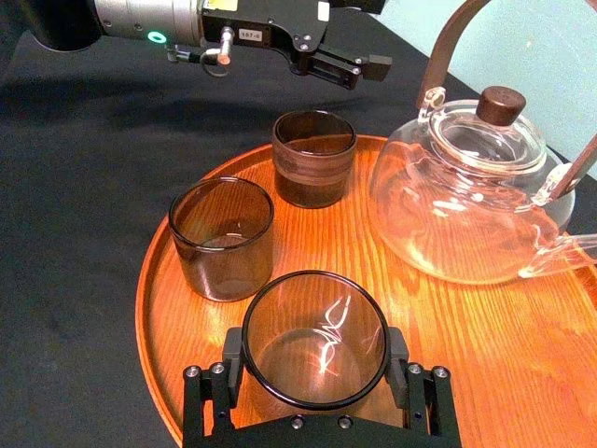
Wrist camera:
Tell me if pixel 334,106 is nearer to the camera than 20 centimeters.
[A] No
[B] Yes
A

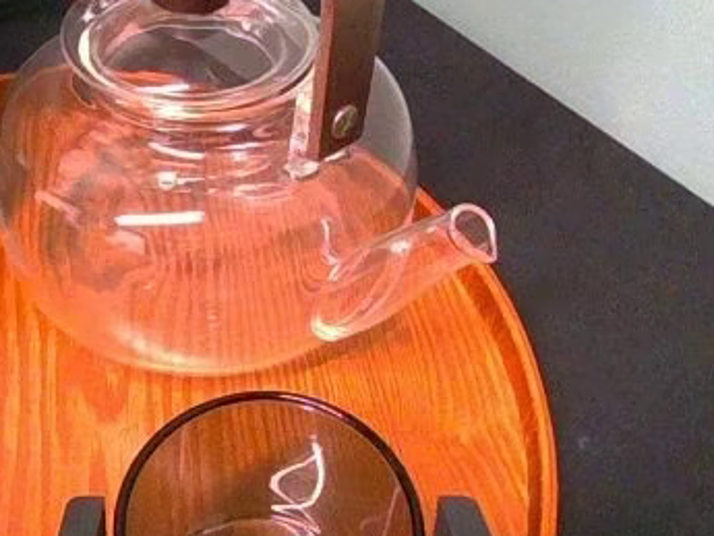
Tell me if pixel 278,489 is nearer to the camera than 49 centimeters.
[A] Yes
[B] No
A

